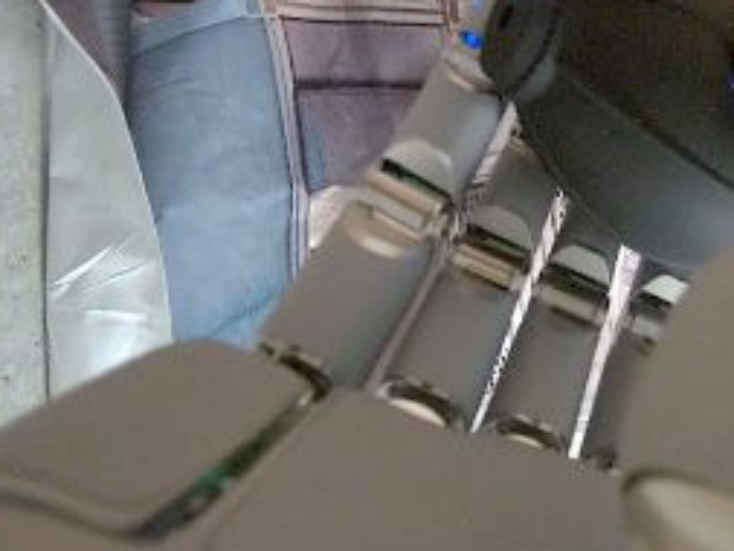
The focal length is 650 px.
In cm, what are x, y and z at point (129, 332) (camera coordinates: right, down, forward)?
(-19.0, 4.6, 65.9)

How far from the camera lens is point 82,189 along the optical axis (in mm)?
653

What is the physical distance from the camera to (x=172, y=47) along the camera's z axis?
62.3 cm

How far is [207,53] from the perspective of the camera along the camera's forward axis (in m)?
0.619

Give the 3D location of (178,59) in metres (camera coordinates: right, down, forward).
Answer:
(-0.143, -0.167, 0.622)

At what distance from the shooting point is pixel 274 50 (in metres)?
0.626

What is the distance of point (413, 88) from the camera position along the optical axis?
0.606 meters

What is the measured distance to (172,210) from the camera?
63.0 centimetres

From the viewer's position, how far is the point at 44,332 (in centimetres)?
67.2

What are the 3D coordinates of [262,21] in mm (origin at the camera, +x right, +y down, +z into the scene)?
(-79, -203, 621)

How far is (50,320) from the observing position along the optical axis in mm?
674

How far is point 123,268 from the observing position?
64.8cm
